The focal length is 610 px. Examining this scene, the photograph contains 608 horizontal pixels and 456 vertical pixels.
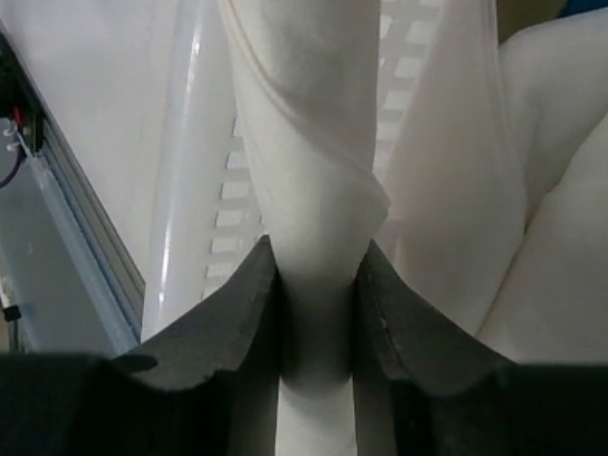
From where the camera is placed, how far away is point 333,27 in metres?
0.095

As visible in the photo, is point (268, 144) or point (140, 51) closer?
point (268, 144)

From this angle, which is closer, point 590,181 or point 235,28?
point 235,28

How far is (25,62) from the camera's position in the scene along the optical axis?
0.716 m

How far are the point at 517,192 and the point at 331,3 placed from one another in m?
0.072

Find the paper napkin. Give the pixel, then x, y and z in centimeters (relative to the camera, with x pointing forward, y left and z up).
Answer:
(297, 65), at (9.7, 0.1, 2.7)

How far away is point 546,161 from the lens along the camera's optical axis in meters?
0.138

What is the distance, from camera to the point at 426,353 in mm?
80

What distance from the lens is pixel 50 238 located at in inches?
30.32

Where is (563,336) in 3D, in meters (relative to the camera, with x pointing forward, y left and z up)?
(0.132, -0.057, -0.023)

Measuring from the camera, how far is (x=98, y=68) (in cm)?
52.1

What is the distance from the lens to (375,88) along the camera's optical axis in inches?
4.26

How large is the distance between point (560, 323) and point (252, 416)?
74mm

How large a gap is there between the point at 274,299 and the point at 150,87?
0.366 m

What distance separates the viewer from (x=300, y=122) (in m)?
0.101

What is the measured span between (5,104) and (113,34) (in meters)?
0.333

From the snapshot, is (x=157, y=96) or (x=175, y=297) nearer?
(x=175, y=297)

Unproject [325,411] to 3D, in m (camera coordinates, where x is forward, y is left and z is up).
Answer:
(0.133, -0.005, -0.039)
